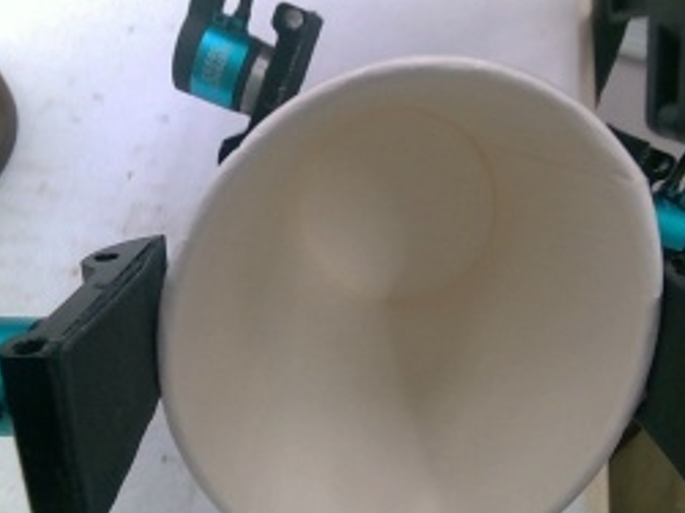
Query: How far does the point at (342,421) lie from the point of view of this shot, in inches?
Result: 4.3 inches
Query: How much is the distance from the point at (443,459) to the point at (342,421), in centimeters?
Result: 2.0 centimeters
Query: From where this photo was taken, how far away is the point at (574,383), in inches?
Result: 3.8 inches
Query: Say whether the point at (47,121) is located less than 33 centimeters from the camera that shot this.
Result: yes
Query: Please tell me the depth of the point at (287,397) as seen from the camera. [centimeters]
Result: 10.8 centimeters
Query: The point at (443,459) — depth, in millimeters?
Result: 102 millimeters
